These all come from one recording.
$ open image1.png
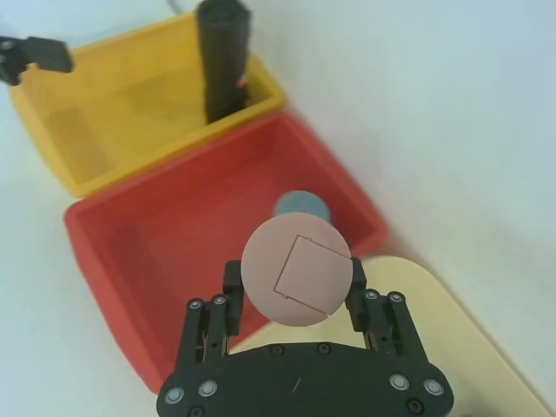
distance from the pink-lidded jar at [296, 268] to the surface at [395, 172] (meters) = 0.19
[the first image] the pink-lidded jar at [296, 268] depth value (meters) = 0.15
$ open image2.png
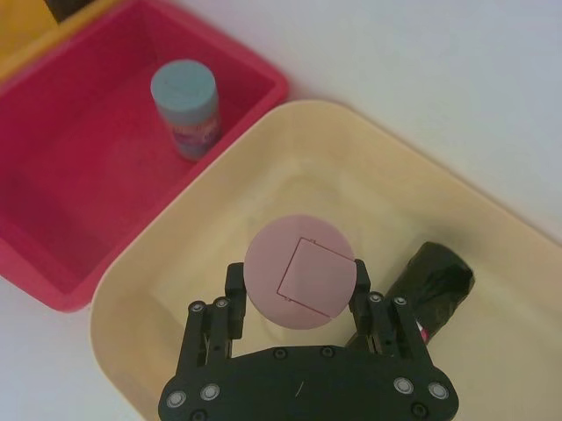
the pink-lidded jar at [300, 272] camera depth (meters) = 0.15
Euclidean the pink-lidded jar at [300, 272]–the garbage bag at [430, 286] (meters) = 0.16
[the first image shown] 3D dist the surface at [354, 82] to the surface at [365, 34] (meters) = 0.04
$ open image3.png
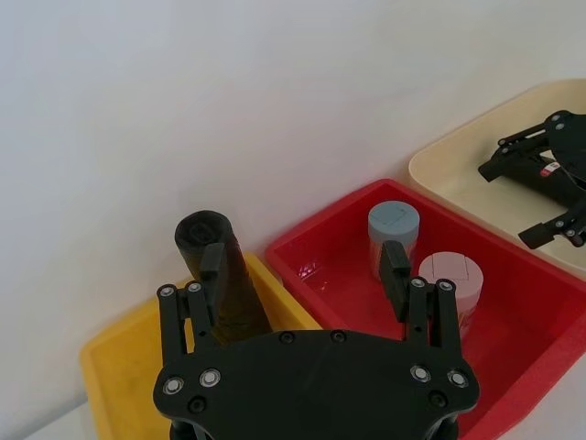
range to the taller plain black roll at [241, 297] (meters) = 0.30
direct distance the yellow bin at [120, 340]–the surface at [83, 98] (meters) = 0.21
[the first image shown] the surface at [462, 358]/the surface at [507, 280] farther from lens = surface at [462, 358]
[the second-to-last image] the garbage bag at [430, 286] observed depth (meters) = 0.26
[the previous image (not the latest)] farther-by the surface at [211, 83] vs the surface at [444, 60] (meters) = 0.06
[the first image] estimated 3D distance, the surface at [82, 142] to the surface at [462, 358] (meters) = 0.46
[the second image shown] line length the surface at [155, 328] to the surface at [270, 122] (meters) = 0.19
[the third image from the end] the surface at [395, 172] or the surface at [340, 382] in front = surface at [340, 382]
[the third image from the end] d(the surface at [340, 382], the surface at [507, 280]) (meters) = 0.21
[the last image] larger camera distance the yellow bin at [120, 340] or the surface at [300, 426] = yellow bin at [120, 340]
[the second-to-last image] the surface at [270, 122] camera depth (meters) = 0.27
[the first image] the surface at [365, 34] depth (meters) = 0.27
